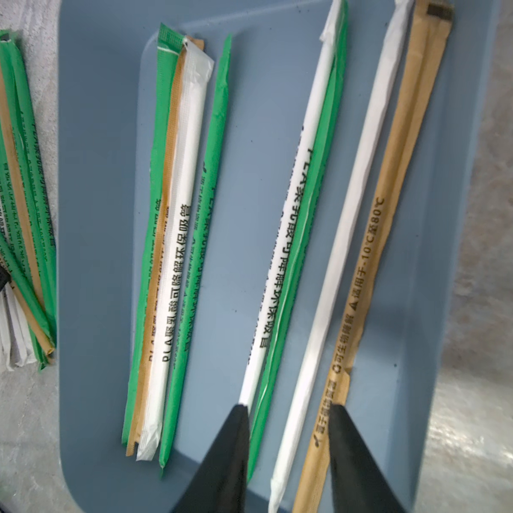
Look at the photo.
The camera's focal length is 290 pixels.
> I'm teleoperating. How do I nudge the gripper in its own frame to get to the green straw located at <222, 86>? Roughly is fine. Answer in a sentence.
The move is 1 inch to the left, 4 inches up and 4 inches forward.
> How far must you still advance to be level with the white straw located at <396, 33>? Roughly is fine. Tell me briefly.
Close to 3 inches.
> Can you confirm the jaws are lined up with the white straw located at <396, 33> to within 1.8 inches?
Nope
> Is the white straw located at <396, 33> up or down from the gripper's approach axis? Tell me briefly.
Shift up.
